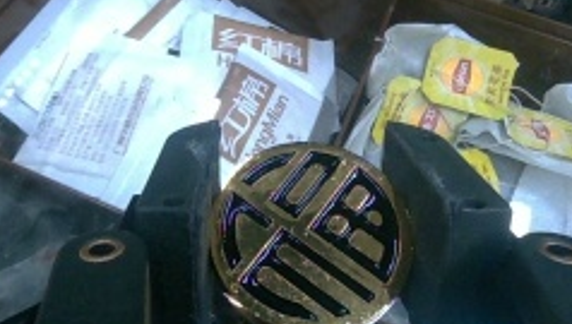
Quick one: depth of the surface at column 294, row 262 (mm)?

I'd estimate 91 millimeters.

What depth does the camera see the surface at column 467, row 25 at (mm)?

Depth: 202 millimeters.

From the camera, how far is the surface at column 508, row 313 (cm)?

Maybe 7 centimeters.

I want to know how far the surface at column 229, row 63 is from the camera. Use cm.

I'd say 20 centimeters.

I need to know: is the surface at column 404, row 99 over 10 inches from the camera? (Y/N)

N

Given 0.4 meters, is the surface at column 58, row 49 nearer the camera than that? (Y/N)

Y

